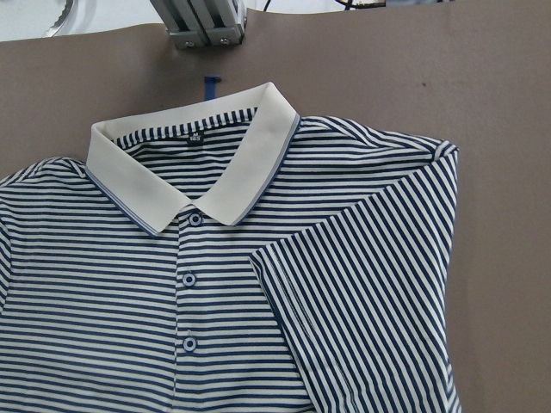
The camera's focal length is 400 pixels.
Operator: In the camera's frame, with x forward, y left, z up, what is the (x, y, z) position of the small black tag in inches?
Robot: (13.5, 2.7, 2.3)
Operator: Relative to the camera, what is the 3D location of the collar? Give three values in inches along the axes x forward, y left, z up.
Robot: (13.3, 4.2, 0.1)
